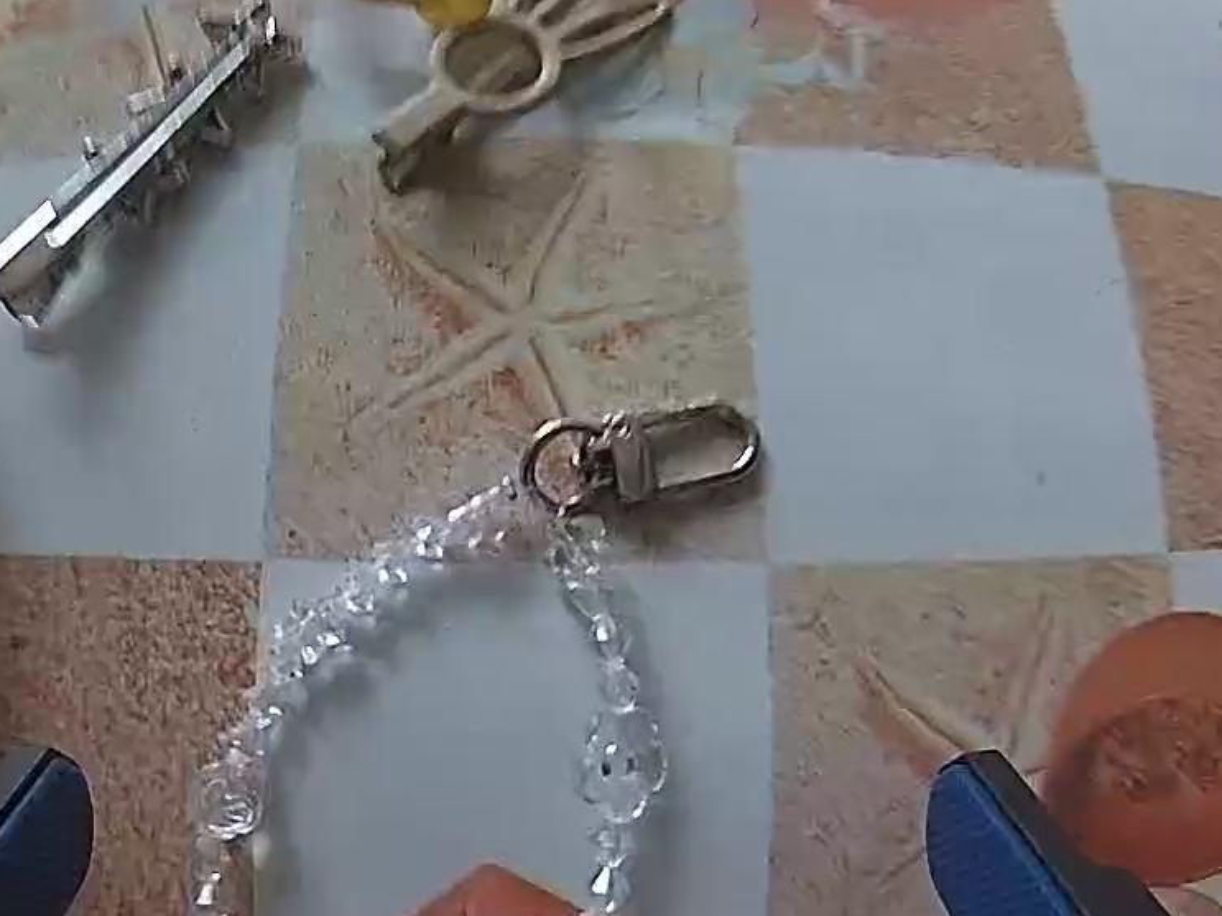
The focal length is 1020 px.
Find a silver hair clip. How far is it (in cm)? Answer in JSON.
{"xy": [125, 175], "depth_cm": 13.8}
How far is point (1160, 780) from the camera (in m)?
0.12
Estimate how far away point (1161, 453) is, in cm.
13.4
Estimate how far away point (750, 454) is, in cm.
13.3
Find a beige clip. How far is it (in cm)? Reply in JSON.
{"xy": [555, 20], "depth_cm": 15.0}
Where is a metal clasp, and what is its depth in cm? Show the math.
Position in the image: (637, 458)
Endpoints: (518, 472), (760, 441)
Size in pixels = √((760 − 518)² + (472 − 441)²) = 244 px
Real size ≈ 3.3 cm
Depth = focal length × real size / size in pixels = 1020 × 3.3 / 244 = 13.8 cm
